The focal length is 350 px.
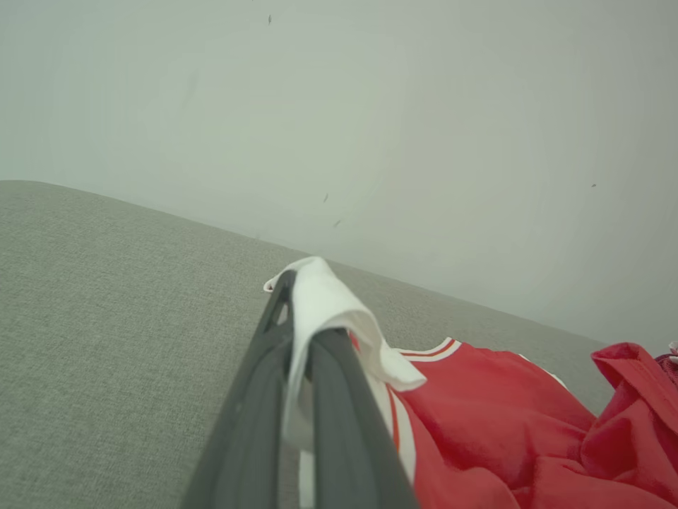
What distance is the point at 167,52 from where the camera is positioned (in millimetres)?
434

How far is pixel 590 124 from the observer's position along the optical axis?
54.7 cm

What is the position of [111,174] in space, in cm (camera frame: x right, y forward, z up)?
(-35.1, 48.9, 12.5)

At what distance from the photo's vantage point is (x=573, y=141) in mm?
555

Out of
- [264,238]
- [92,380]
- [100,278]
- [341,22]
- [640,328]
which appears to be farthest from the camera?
[640,328]

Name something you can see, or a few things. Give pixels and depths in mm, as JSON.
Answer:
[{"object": "wall", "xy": [337, 106], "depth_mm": 492}]

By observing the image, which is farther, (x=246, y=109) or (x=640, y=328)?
(x=640, y=328)

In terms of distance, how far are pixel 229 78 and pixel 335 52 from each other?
14.7 centimetres

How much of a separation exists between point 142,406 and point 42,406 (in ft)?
0.165

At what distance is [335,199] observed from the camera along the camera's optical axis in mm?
549

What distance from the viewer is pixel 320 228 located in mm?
568

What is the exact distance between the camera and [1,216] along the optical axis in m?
0.270

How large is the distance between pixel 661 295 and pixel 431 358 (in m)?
0.673

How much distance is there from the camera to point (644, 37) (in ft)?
1.641

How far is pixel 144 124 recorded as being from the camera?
1.532ft

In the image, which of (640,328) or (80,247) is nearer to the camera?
(80,247)

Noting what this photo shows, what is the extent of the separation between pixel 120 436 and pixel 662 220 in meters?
0.841

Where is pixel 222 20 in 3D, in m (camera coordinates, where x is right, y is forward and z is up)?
(-0.150, 0.429, 0.302)
